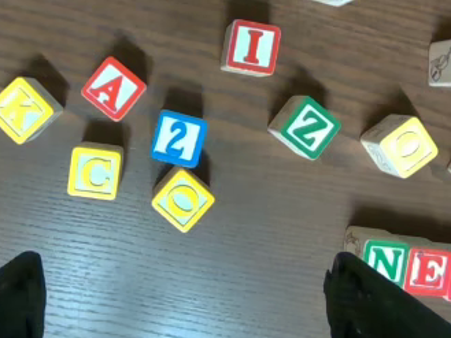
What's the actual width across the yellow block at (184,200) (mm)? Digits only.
31

